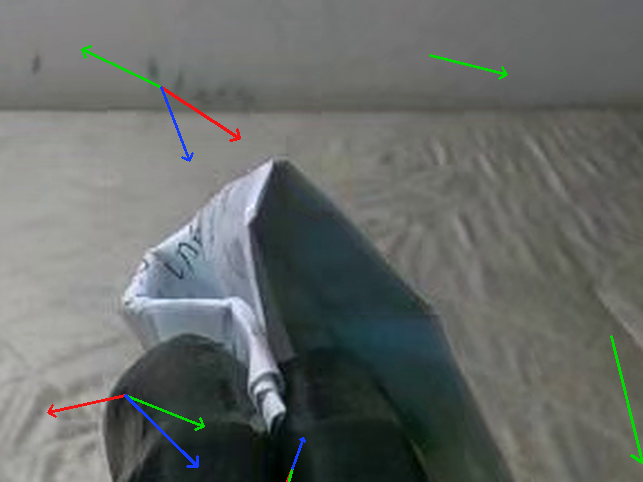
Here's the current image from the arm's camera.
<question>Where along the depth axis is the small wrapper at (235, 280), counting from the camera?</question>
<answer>Around 10.4 cm.</answer>
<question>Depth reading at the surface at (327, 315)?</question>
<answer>Around 10.9 cm.</answer>
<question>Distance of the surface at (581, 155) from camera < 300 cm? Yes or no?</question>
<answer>Yes.</answer>
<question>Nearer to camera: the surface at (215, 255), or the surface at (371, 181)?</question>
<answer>The surface at (215, 255).</answer>
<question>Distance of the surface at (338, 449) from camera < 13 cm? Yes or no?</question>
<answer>Yes.</answer>
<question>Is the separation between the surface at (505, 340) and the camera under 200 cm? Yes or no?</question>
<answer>Yes.</answer>
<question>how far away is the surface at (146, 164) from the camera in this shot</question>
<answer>Around 119.7 cm.</answer>
